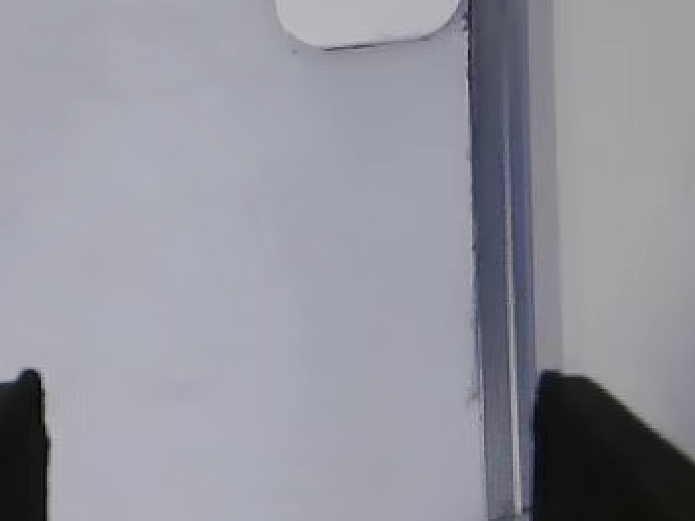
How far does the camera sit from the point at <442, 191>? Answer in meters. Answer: Around 0.347 m
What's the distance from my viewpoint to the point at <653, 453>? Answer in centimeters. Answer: Around 9.9 cm
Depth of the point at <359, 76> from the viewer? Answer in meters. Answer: Around 0.351 m
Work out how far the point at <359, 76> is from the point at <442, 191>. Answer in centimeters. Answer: Around 5.0 cm
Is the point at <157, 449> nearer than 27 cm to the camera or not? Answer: Nope
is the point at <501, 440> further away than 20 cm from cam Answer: Yep
